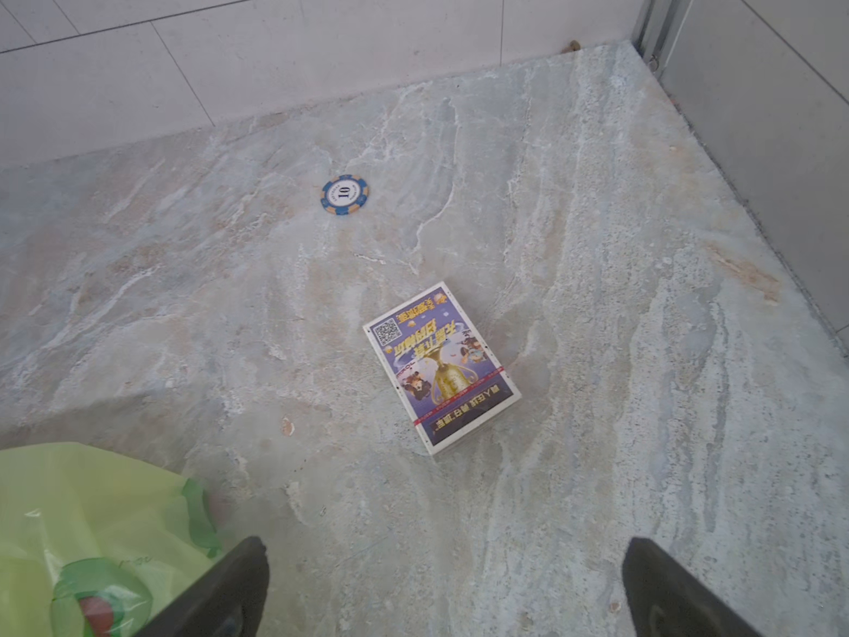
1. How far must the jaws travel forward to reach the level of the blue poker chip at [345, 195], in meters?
approximately 0.265 meters
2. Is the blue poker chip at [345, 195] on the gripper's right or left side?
left
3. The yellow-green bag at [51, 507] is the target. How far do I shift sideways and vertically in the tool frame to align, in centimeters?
17.3 centimeters left and 4.3 centimeters down
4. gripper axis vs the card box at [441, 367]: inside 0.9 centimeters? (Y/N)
N
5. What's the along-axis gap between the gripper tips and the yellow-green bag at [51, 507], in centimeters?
approximately 4.9 centimeters
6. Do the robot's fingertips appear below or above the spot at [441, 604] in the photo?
above
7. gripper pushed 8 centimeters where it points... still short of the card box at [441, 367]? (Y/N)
Y
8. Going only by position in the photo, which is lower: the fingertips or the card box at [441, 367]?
the fingertips
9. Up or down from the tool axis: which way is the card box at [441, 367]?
down
